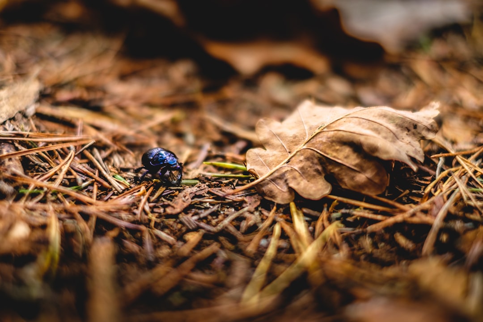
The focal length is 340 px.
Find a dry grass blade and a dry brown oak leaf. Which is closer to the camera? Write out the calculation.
Dry grass blade: at (298, 264), depth ≈ 8.7 cm
Dry brown oak leaf: at (335, 150), depth ≈ 10.7 cm
Depths: 8.7 < 10.7
Answer: dry grass blade
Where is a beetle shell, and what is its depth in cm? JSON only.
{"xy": [162, 165], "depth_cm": 12.6}
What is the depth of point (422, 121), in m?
0.106
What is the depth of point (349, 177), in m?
0.104
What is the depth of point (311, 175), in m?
0.107
